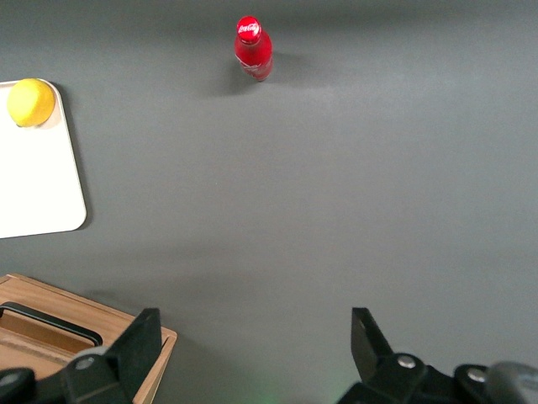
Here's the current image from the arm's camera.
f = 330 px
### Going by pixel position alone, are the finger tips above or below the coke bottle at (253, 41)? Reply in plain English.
The finger tips appear below the coke bottle at (253, 41) in the 2D image.

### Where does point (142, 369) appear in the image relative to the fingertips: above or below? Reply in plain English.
Point (142, 369) appears below the fingertips in the image.

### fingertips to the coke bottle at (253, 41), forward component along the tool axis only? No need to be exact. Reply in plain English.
Moving straight along its axis, the tool tip reaches the level of the coke bottle at (253, 41) after 26 centimeters.

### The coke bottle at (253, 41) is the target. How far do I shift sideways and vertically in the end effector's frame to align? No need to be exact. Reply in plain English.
To center the coke bottle at (253, 41) on the tool axis, the gripper moves 1 centimeter left and 21 centimeters up.

